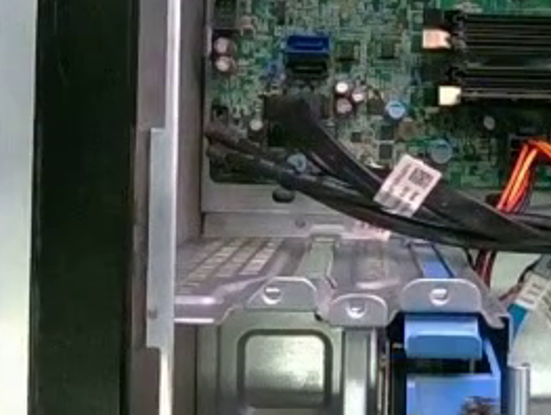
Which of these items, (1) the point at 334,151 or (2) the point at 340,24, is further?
(2) the point at 340,24

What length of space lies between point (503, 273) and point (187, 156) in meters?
0.118

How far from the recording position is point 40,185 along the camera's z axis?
168mm

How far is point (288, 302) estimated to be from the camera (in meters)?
0.181

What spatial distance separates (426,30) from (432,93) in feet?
0.093

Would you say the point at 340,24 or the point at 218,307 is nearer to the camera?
the point at 218,307

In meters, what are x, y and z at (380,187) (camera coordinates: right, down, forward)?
(0.032, -0.006, 0.253)

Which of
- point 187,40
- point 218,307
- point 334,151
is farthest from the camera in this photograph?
point 187,40

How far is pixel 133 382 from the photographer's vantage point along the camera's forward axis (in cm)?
17.5

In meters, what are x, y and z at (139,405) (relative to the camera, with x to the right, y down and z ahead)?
(-0.027, 0.039, 0.176)

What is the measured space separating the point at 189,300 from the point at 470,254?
113 mm

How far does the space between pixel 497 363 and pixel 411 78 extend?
151 millimetres

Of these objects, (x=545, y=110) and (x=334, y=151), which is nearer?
(x=334, y=151)

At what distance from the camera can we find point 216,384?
343 millimetres

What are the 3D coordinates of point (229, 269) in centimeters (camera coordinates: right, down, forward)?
(-1.2, 1.7, 23.8)

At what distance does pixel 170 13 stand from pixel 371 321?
3.03 inches

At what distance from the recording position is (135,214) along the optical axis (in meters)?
0.169

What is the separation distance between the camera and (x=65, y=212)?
16.8cm

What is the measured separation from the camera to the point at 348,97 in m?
0.309

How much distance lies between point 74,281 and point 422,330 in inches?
2.83

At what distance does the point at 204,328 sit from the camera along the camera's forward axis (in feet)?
1.122

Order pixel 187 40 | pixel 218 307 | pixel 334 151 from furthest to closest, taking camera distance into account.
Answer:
pixel 187 40 > pixel 334 151 > pixel 218 307

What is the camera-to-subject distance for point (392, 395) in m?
0.186
